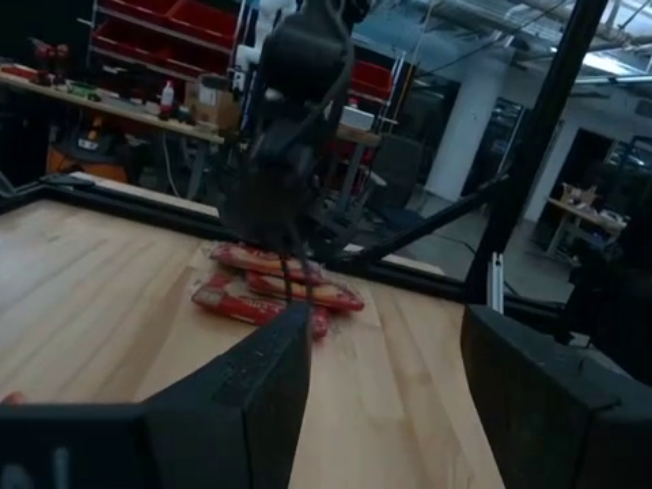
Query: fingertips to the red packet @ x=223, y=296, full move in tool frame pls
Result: Left 0.165 m, down 0.177 m and forward 0.376 m.
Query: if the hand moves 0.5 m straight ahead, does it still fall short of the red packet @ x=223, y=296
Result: No.
